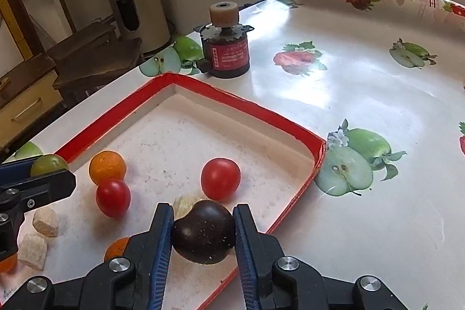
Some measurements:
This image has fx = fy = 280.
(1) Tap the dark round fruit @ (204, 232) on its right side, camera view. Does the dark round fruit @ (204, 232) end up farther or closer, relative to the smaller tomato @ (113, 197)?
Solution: Closer
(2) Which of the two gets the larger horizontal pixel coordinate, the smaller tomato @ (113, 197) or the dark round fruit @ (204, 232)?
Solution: The dark round fruit
